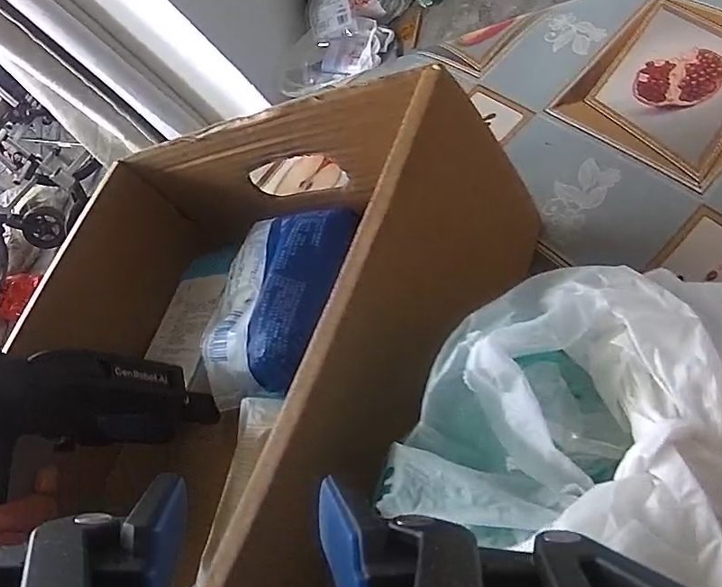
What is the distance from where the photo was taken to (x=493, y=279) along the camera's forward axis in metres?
0.340

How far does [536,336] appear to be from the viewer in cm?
20.8

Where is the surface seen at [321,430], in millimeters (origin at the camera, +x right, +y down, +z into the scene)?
(-14, 51, 249)

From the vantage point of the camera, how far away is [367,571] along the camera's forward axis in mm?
90

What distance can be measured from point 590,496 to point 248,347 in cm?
25.5

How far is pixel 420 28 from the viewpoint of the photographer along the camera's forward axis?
1.570m

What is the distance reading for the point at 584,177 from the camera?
0.391 meters

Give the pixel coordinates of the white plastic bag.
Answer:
(718, 414)

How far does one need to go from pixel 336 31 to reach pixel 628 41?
4.640 ft

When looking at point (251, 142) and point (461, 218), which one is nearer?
point (461, 218)

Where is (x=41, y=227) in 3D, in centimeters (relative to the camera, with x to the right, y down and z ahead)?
(-102.9, -23.0, 201.9)

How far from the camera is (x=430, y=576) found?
7.7 centimetres

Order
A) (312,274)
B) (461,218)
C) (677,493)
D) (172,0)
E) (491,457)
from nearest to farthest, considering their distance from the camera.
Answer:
(677,493), (491,457), (461,218), (312,274), (172,0)

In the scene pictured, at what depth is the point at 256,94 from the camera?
1.713 m

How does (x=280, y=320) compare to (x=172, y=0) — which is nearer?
(x=280, y=320)

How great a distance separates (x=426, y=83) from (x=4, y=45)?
5.296ft

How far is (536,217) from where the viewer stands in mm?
377

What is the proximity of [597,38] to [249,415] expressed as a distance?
35.9 centimetres
